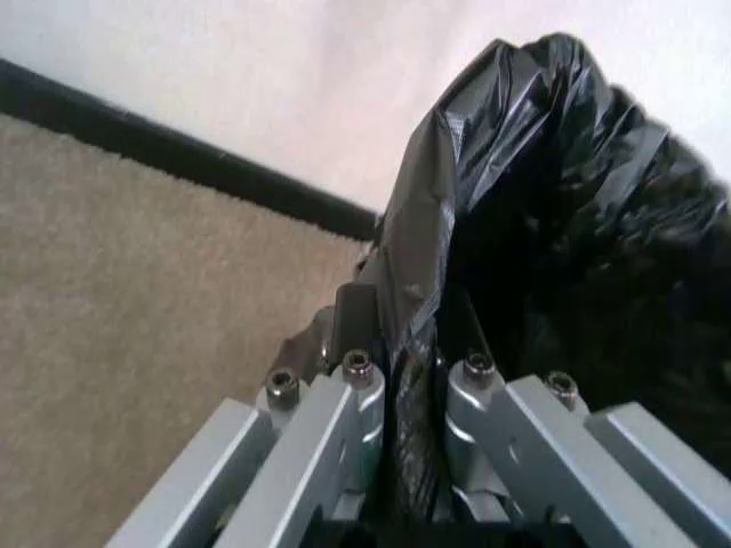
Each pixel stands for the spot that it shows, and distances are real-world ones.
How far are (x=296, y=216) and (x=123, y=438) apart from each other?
11.60 inches

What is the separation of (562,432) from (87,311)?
1.393ft

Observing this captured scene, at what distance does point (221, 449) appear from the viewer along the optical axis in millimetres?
71

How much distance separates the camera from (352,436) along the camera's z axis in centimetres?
8.5

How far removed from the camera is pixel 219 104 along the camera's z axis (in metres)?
0.408

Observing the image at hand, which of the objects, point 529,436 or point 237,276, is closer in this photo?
point 529,436

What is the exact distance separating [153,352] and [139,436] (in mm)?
64

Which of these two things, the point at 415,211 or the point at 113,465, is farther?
the point at 113,465

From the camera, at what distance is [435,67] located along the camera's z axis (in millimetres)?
419

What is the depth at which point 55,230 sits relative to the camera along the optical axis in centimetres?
36.7

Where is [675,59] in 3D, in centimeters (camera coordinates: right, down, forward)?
(39.2, -20.6, 45.5)

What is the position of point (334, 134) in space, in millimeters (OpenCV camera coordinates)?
(-36, -136, 462)

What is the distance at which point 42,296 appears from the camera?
344mm

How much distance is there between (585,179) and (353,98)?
12.32 inches

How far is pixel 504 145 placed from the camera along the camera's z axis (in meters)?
0.144

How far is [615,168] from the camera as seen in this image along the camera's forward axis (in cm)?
16.8

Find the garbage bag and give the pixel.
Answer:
(548, 206)

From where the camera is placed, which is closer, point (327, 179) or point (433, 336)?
point (433, 336)
